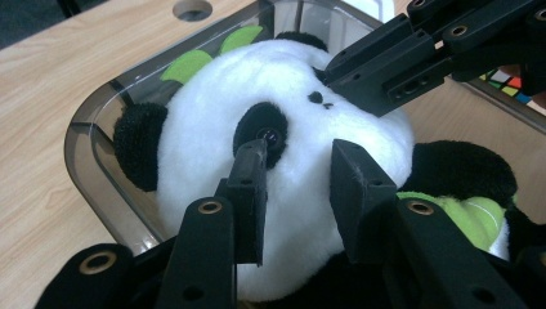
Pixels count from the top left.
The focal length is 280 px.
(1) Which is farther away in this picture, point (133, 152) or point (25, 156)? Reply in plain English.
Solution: Between point (25, 156) and point (133, 152), the one that lies farther from the camera is point (25, 156).
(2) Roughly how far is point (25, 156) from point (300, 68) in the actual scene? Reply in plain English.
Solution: Going straight from point (25, 156) to point (300, 68) covers 25.5 centimeters.
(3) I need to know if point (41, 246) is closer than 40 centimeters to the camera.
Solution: Yes
